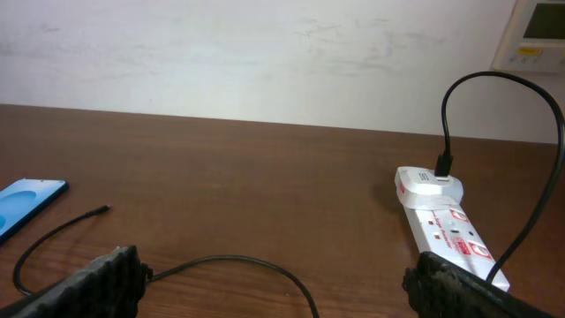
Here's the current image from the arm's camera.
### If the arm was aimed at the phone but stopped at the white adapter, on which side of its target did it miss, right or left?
Right

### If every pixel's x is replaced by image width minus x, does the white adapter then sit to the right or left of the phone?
Left

